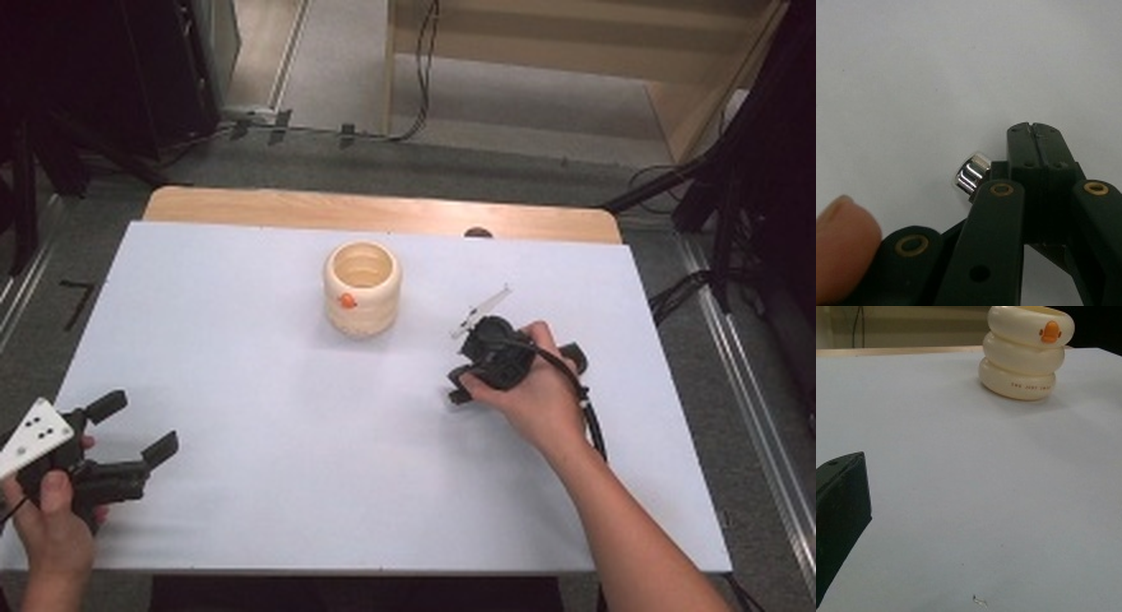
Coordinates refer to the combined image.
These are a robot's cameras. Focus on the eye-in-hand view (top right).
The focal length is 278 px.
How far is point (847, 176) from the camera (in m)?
0.129
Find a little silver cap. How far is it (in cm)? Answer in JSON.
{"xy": [969, 174], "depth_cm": 12.5}
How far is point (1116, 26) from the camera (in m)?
0.133
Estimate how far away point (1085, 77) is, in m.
0.130
